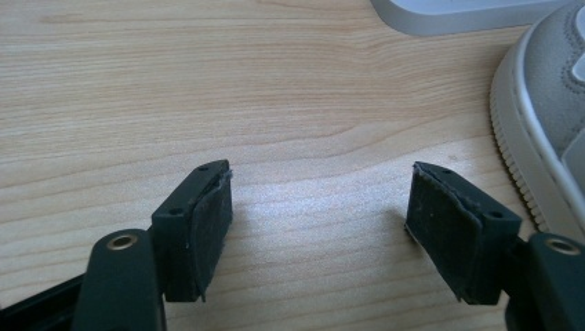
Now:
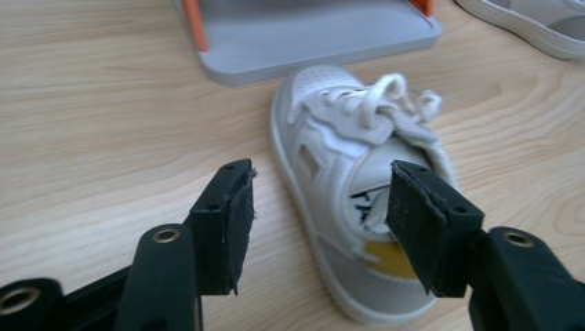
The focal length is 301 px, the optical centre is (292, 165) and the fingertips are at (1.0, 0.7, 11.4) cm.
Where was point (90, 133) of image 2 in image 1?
[236, 79]
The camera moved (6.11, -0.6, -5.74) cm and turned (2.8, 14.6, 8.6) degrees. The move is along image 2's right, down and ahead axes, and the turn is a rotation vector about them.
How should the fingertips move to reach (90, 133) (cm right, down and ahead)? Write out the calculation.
In image 1: (236, 79)
Lens distortion: small
Without the rotation = (236, 79) rotated by (-2.8, -14.6, -8.6) degrees = (140, 104)
Shift in x = 140 − 90 = 50 px
Pixels from centre = 140 − 292 = -152 px
Depth = (focal length × move right − pixels from centre × move ahead) / shift = (301 × 6.11 − (-152) × (-5.74)) / 50 = (1839.11 − 872.48) / 50 = 966.63 / 50 = 19.3 cm
Right of the camera ≈ -13.1 cm
Down from the camera ≈ -2.1 cm
From the fingertips = (right, down, depth) − fingertips = (-13.1, -2.1, 19.3) − (1.0, 0.7, 11.4) = (-14.1, -2.8, 7.9) cm
If I closed now, would that point be between the fingertips? no
